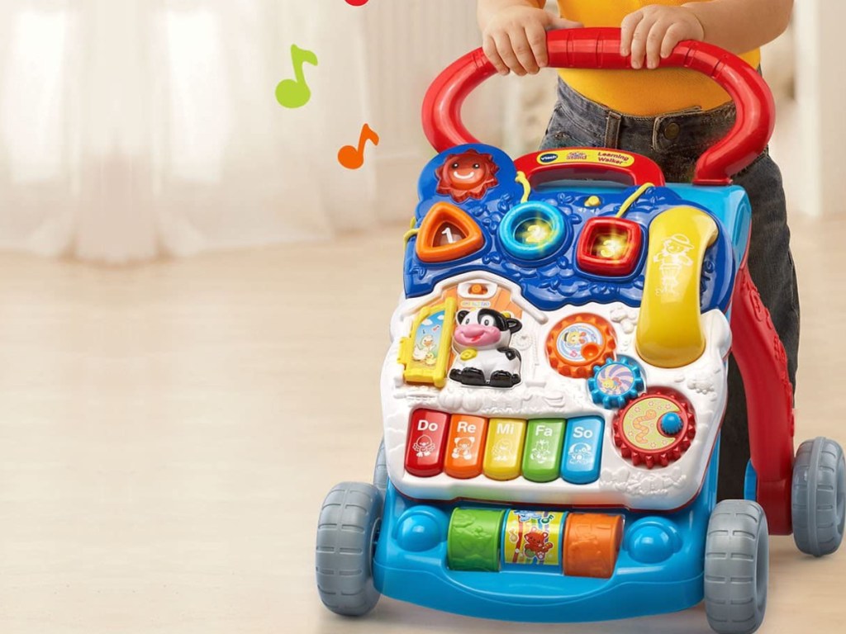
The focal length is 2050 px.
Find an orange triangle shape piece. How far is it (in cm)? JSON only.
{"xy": [448, 234], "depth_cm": 194.4}
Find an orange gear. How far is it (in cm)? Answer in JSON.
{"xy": [649, 431], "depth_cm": 181.8}
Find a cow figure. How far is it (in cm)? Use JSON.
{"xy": [486, 349], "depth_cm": 188.1}
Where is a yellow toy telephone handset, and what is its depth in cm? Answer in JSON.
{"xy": [674, 287], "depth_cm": 183.6}
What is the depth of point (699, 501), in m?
1.83
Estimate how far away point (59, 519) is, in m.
2.29
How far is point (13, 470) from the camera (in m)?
2.43
